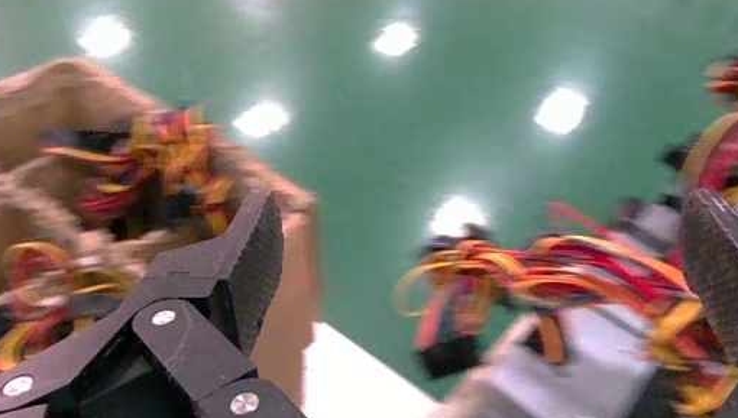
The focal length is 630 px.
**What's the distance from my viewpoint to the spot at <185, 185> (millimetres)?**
430 millimetres

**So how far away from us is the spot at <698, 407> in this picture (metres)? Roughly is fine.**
0.28 metres

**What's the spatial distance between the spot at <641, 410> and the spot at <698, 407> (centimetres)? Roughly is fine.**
4 centimetres

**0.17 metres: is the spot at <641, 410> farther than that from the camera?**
yep

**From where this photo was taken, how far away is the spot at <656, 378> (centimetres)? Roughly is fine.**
33 centimetres

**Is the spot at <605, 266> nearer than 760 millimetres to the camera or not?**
yep

